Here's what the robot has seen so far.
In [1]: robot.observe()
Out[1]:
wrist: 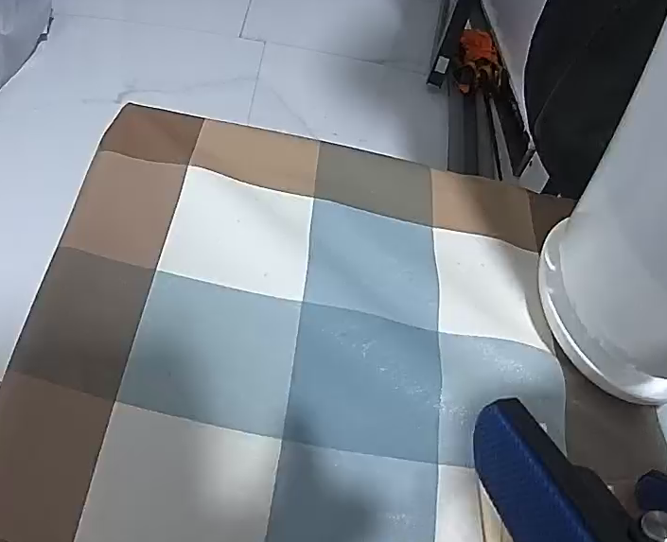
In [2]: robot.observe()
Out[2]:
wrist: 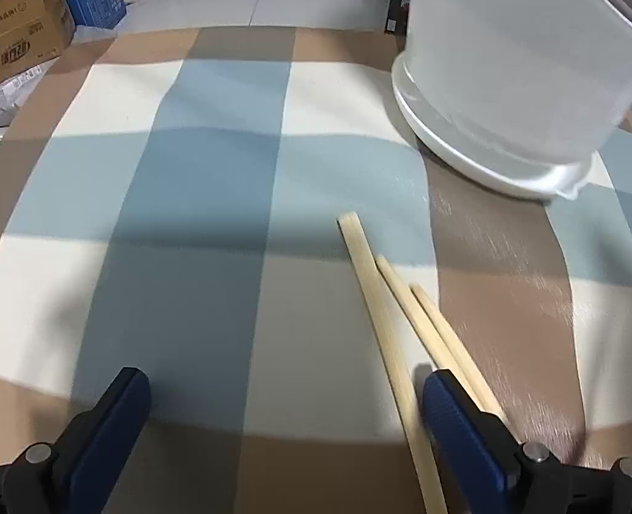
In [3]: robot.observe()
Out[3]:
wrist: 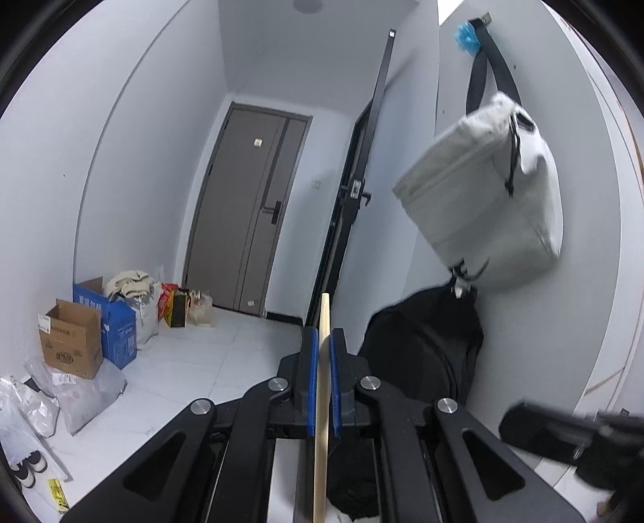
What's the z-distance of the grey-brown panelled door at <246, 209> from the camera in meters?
2.151 meters
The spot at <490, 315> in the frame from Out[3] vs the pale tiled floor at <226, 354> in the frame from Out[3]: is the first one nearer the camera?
yes
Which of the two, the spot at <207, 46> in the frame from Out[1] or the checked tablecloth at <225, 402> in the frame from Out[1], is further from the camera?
the spot at <207, 46> in the frame from Out[1]
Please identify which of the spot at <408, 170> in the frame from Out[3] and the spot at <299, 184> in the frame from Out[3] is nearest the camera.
the spot at <408, 170> in the frame from Out[3]
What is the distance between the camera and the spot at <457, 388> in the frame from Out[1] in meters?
0.243 meters
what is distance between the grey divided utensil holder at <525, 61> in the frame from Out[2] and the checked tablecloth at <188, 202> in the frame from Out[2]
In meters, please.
0.136 meters
